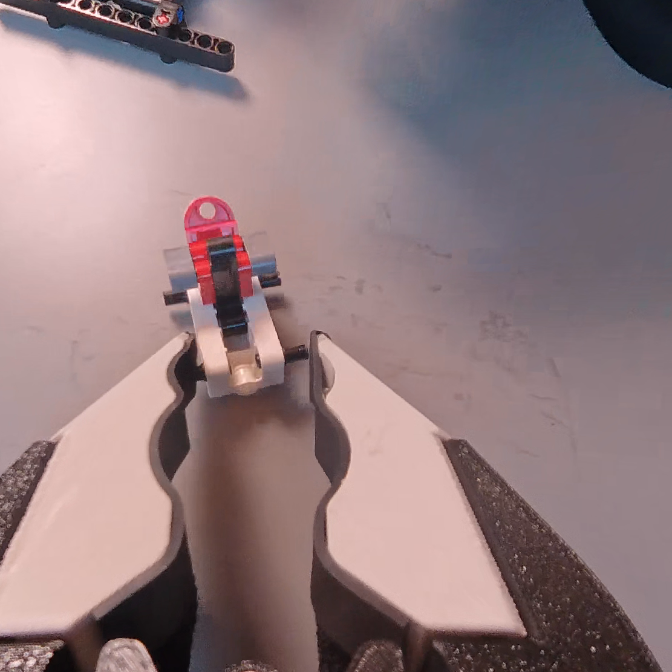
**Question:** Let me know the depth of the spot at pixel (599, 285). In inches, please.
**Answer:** 8.0 inches

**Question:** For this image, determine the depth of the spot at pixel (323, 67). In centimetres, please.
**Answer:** 21.9 centimetres

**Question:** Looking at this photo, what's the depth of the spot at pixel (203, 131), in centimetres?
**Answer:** 19.4 centimetres

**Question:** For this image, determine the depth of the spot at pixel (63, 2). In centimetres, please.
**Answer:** 19.2 centimetres

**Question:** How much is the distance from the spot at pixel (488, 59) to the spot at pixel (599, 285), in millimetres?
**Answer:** 111 millimetres

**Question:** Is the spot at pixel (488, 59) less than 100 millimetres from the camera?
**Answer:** no

